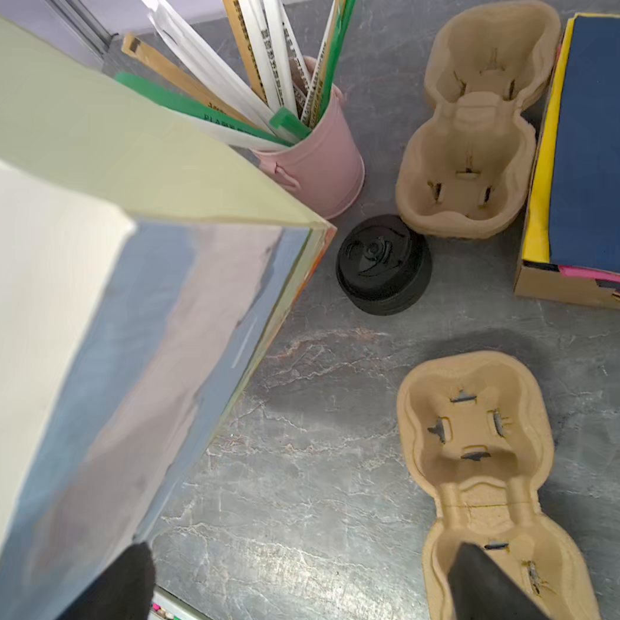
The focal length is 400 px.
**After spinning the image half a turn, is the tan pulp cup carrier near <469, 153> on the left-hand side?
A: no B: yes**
B

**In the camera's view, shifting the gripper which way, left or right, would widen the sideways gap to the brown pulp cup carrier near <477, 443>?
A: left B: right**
A

